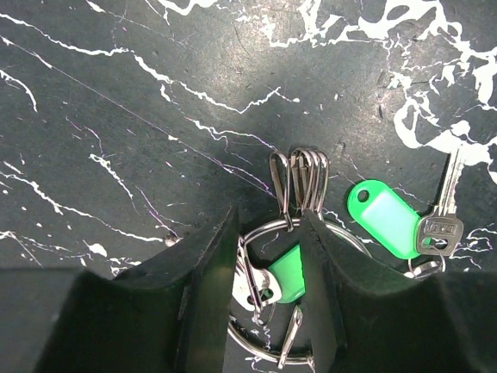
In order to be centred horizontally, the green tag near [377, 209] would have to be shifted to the left.
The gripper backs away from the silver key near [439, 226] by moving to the left.
